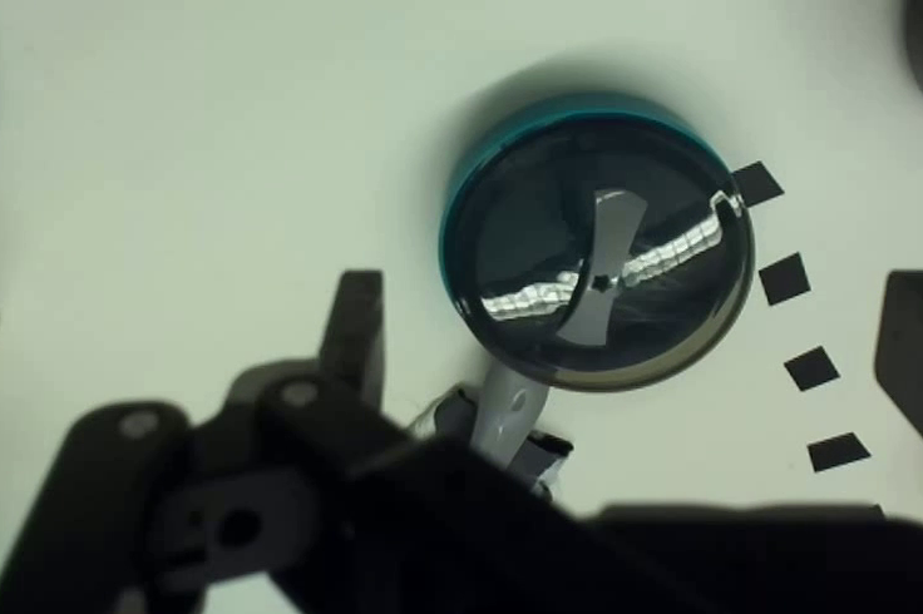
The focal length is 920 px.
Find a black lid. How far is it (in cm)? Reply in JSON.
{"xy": [598, 257], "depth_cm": 33.5}
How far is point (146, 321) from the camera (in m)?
0.392
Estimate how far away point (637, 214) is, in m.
0.330
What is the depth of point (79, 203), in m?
0.365
